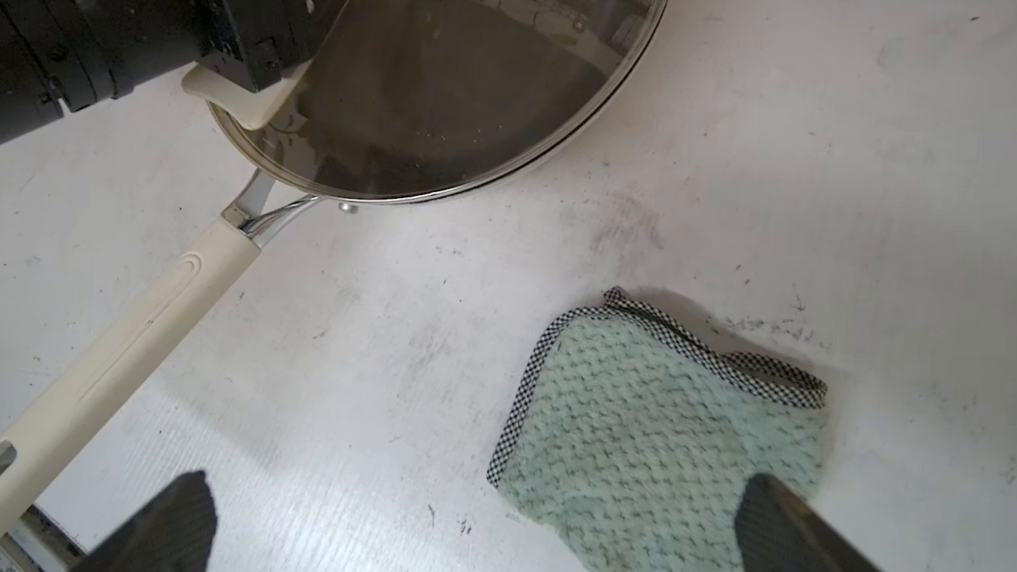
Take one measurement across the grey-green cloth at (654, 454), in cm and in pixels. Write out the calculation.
Actual size: about 12.8 cm
Edges: (589, 570), (714, 349)
Apparent size = sqrt((714 - 589)^2 + (570 - 349)^2) = 254 px
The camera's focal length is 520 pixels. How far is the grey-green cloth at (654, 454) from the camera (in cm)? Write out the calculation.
Depth = focal length * actual size / apparent size = 520 * 12.8 / 254 = 26.2 cm
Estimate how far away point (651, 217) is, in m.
0.32
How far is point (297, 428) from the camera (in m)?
0.34
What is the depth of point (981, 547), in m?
0.24
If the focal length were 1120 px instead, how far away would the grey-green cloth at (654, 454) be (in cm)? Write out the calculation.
Depth = focal length * actual size / apparent size = 1120 * 12.8 / 254 = 56.4 cm
